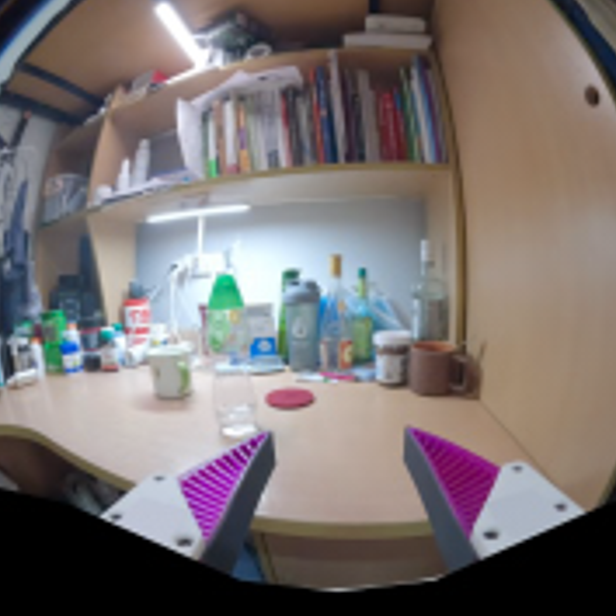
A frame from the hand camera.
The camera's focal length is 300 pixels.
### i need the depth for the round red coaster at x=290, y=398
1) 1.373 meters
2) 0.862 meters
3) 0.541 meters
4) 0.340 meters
3

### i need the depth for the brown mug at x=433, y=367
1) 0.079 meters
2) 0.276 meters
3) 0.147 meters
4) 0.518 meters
4

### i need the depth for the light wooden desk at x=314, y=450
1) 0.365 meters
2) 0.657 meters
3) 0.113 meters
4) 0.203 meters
1

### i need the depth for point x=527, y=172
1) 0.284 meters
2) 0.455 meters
1

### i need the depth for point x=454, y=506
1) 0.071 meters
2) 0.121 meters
1

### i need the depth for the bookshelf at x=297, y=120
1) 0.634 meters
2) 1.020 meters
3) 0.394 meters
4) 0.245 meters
1

